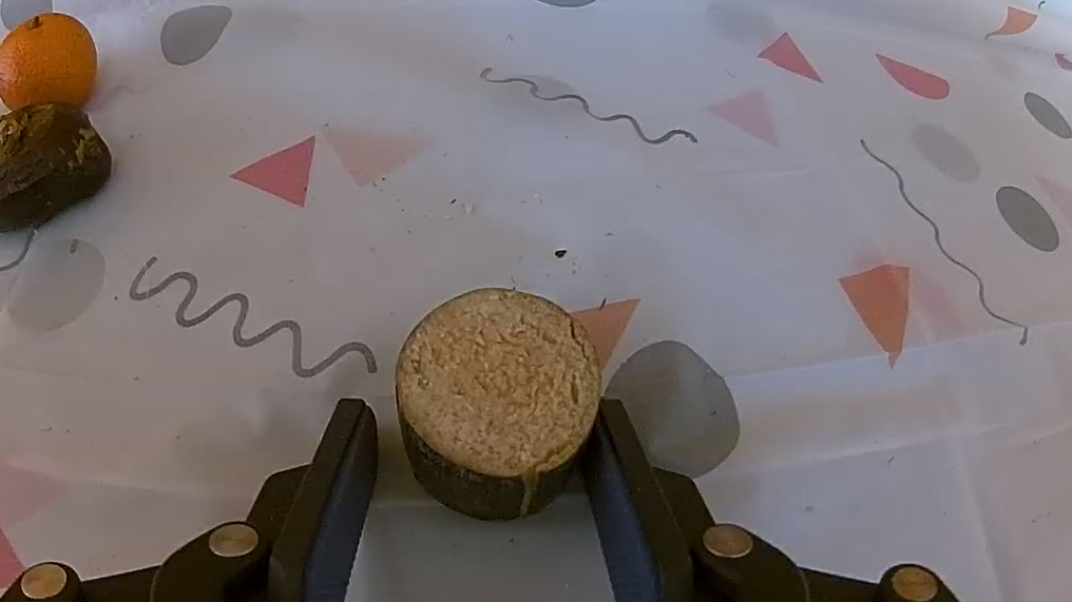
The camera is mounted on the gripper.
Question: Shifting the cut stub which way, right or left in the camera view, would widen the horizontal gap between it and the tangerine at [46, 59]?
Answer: right

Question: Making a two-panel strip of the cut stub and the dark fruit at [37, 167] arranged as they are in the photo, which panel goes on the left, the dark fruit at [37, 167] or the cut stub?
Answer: the dark fruit

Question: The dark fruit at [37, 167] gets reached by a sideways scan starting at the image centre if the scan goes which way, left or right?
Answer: left

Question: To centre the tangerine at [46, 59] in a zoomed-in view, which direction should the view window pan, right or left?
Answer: left

